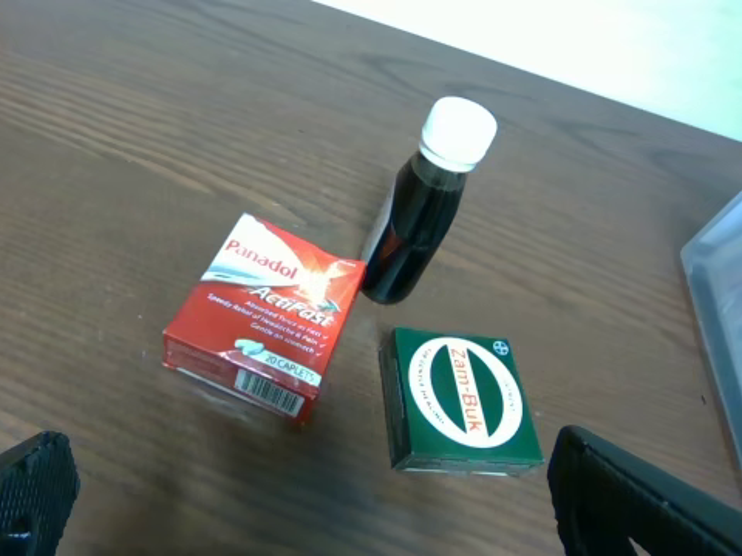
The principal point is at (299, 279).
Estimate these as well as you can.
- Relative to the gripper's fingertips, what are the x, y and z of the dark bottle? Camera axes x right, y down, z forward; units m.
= [0.058, -0.066, 0.146]
